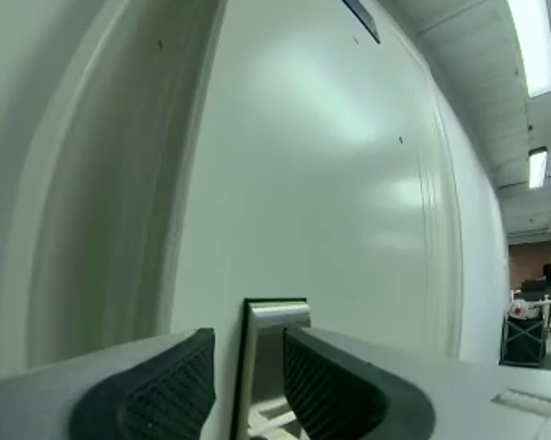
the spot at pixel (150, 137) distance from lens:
18.9 cm
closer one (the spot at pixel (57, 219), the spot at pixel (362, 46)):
the spot at pixel (57, 219)
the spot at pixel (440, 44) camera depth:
131.0 cm
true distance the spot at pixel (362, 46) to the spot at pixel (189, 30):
37.4 cm
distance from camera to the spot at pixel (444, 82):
144.0 cm
